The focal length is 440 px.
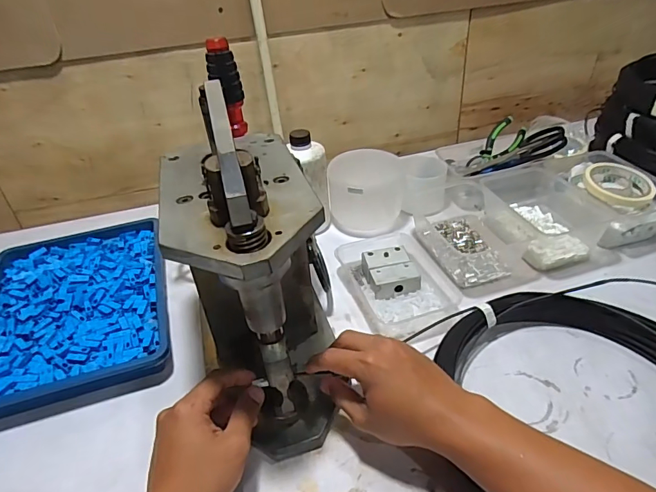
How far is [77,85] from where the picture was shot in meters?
0.793

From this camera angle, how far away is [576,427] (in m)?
0.425

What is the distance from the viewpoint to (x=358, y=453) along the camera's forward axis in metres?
0.422

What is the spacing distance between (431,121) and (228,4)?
51.6 centimetres

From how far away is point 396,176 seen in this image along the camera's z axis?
2.354ft

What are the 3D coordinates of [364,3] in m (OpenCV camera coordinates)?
(0.071, -0.470, 0.851)

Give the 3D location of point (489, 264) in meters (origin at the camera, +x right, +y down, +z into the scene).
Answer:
(0.231, 0.026, 0.625)

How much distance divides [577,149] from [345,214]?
0.423m

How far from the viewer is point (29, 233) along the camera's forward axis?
2.528ft

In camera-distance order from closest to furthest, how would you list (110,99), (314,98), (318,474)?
(318,474), (110,99), (314,98)

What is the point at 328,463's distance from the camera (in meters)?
0.417

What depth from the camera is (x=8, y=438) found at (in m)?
0.468

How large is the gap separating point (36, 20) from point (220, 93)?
1.827ft

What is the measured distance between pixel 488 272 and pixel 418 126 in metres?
0.538

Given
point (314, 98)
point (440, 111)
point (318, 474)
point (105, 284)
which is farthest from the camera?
point (440, 111)

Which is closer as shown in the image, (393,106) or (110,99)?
(110,99)

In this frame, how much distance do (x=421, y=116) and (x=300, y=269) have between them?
0.693 m

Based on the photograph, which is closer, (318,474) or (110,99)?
(318,474)

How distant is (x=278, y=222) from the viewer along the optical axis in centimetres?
35.5

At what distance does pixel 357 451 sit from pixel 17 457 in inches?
13.50

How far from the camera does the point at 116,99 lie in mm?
825

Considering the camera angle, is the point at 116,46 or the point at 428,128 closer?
the point at 116,46

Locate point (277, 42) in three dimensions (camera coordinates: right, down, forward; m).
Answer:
(-0.097, -0.391, 0.848)
